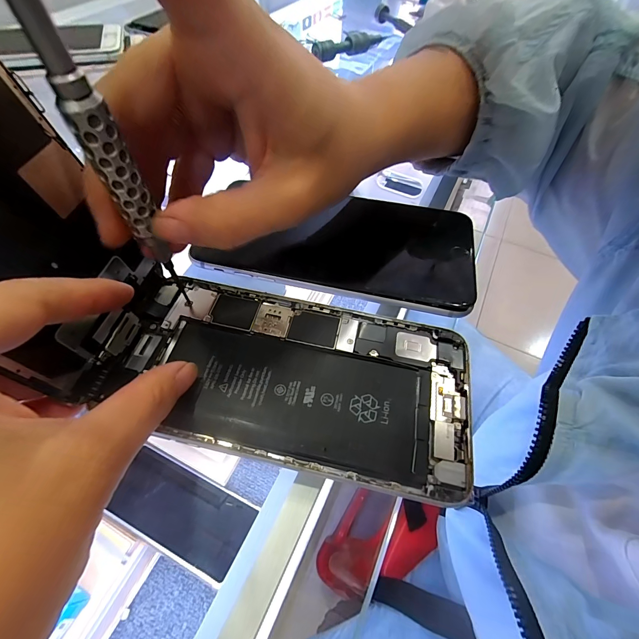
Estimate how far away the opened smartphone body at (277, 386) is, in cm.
14.3
